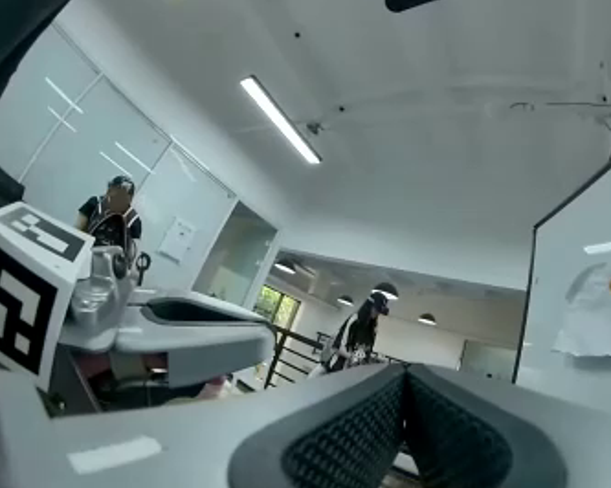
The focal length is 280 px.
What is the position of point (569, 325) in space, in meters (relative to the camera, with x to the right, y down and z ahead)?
(0.524, 0.189, 0.389)

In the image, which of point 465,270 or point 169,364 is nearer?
point 169,364

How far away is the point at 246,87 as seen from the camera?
2537 millimetres

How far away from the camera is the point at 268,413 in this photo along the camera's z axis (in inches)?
2.95

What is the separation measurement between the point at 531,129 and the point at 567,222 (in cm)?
237.4

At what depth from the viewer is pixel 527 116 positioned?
1.89 meters

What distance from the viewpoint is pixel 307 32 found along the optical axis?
253.9 cm

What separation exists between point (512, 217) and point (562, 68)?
1.86 metres

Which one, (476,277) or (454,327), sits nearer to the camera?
(476,277)

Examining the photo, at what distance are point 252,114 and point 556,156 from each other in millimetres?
3918

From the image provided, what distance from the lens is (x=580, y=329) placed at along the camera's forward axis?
35.2cm

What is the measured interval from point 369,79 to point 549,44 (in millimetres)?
1852

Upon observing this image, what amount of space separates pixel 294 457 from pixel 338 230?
4175 millimetres

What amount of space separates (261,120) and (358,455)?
4170 mm

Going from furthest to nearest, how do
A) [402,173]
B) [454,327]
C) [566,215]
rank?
[454,327] → [402,173] → [566,215]

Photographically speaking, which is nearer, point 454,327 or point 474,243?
point 474,243

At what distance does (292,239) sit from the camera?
14.926ft

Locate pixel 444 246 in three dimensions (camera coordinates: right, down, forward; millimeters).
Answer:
(1704, 51, 3137)

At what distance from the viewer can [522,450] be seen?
0.137ft

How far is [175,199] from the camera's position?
342.2cm

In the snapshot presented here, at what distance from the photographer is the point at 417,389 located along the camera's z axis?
0.09m

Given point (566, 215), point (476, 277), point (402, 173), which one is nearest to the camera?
point (566, 215)

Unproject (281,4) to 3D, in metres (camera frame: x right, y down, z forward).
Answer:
(-0.430, -2.380, 2.376)
